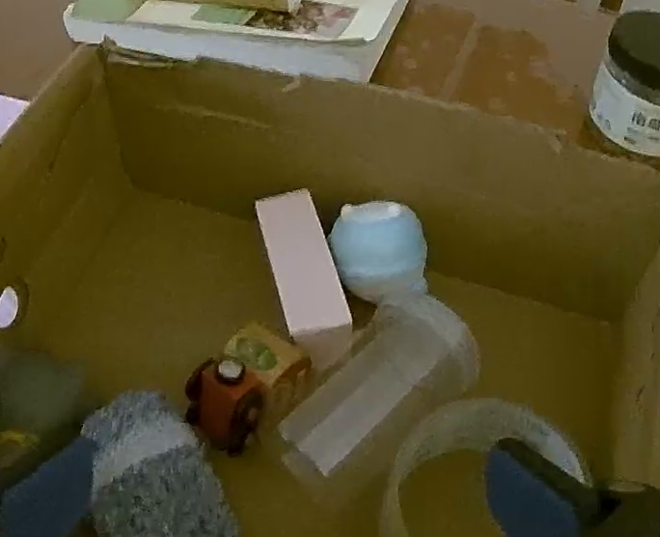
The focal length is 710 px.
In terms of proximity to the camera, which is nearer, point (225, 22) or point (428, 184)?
point (428, 184)

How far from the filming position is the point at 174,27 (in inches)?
18.75

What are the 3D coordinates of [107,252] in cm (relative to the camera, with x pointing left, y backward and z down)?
(12.1, -38.1, -0.9)

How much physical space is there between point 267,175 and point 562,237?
0.150 m

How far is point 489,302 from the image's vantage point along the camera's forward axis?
1.198 ft

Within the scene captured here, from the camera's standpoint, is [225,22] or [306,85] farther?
[225,22]

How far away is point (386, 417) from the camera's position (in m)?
0.287

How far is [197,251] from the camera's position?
0.382 m

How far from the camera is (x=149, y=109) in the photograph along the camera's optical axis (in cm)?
35.7

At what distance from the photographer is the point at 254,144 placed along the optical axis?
13.87 inches

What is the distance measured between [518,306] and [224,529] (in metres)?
0.187

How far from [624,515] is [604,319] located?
29.0cm

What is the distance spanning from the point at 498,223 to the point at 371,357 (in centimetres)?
9.2

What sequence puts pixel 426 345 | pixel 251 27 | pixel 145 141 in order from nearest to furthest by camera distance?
pixel 426 345
pixel 145 141
pixel 251 27

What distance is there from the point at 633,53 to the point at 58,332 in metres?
0.359

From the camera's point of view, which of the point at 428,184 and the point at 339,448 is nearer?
the point at 339,448

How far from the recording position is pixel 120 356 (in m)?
0.343

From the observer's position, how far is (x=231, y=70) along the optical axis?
1.054 feet

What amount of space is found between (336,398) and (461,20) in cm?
35.7

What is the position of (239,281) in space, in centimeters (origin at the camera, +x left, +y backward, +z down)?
(4.7, -37.2, 0.7)

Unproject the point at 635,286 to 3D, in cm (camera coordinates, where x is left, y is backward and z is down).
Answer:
(-14.9, -32.8, 0.8)

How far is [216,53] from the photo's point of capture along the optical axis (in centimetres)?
47.9

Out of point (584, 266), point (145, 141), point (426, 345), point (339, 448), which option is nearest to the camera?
point (339, 448)
